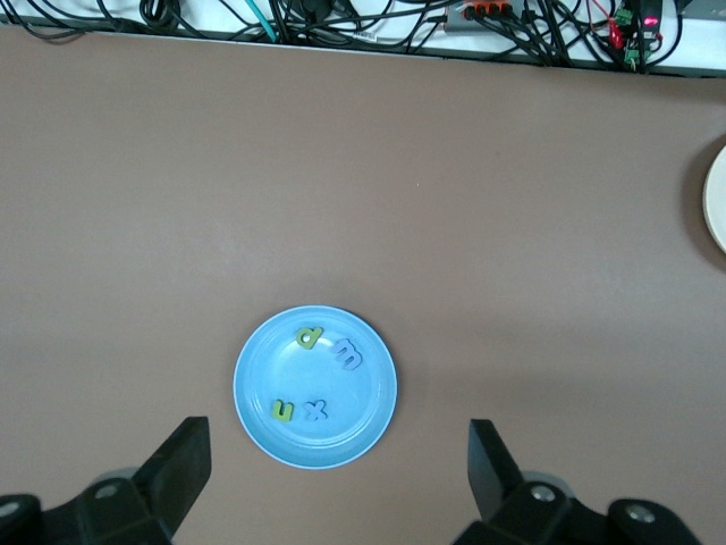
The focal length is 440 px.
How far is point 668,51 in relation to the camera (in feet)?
1.850

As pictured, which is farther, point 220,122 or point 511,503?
point 220,122

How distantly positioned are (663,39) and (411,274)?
0.447 meters

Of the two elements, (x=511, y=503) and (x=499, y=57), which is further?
(x=499, y=57)

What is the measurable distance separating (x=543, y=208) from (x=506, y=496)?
51.0cm

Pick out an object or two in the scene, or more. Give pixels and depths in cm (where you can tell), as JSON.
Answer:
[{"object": "empty cream-beige plate", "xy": [717, 198]}, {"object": "sky blue plate", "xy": [357, 426], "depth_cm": 55.0}]

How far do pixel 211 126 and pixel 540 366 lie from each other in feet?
1.719

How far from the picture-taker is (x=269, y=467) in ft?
1.832

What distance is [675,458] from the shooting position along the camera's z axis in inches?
21.67

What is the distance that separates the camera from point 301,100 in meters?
0.569

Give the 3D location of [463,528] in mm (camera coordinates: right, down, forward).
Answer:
(123, 318, 552)

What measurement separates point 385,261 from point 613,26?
16.66 inches

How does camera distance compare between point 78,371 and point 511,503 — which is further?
point 78,371

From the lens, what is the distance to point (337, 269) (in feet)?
1.849

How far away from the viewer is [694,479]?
549 millimetres

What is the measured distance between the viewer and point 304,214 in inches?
22.28

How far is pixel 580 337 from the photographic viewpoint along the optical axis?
55.6cm

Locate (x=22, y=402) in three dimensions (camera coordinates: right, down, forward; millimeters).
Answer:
(-447, 162, 565)
